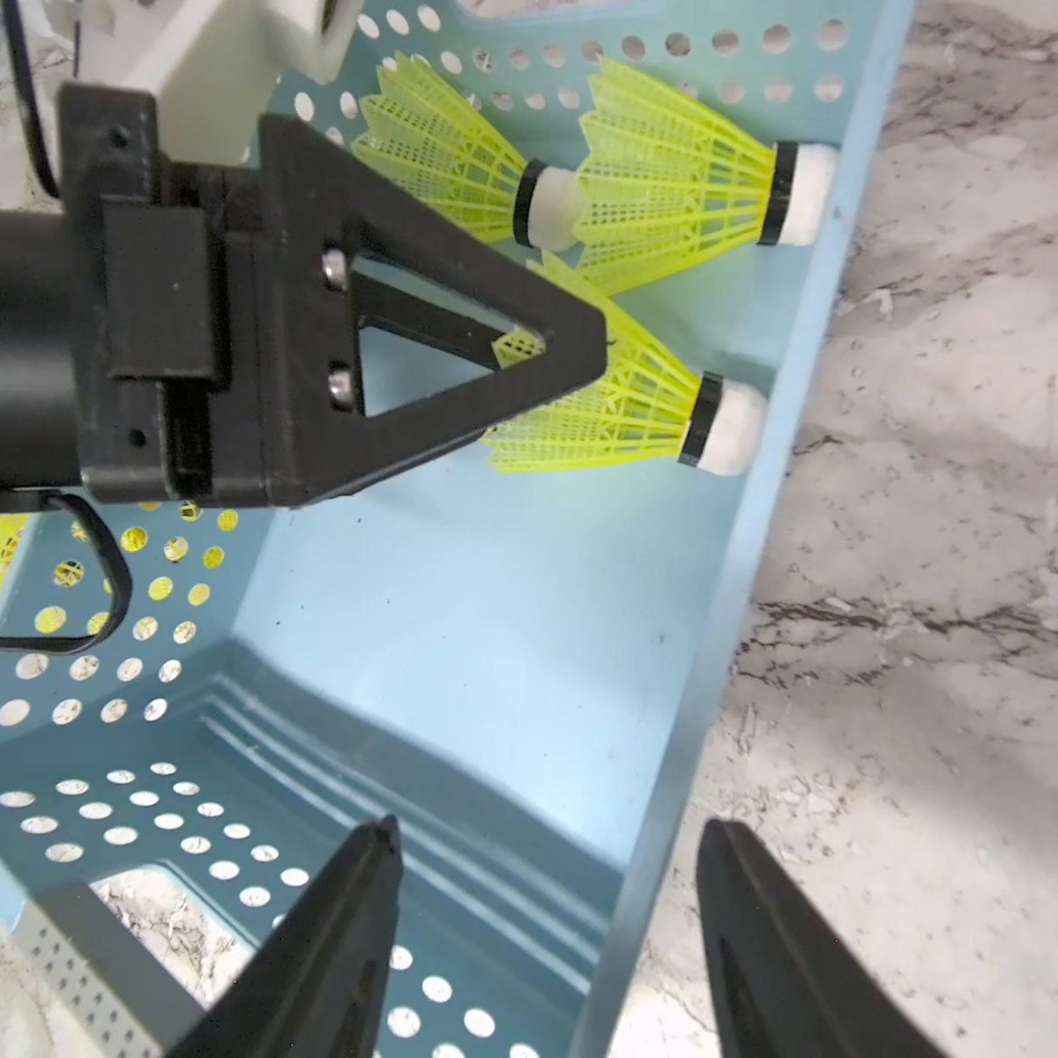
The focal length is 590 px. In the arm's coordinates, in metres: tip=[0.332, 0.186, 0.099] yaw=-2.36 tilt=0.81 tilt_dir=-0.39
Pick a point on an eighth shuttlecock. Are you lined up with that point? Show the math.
Eighth shuttlecock: at (647, 413)
Going straight down, the gripper lands at: (649, 790)
Offset right in the image: about 0.012 m
Offset up in the image: about 0.097 m
Image right, in the arm's axes = (cos(yaw), sin(yaw)) = (cos(-2.36), sin(-2.36)) = (-0.710, -0.704)
Image up, in the arm's axes = (-sin(yaw), cos(yaw)) = (0.704, -0.710)
Move = offset right * image right + offset up * image up = 0.012 * (-0.710, -0.704) + 0.097 * (0.704, -0.710) = (0.060, -0.077) m
Target = tip + move = (0.332, 0.186) + (0.060, -0.077) = (0.392, 0.109) m
Length of the move = sqrt(0.060^2 + (-0.077)^2) = 0.098 m
Lined up (within 0.02 m)? 0.098 >= 0.02, so no
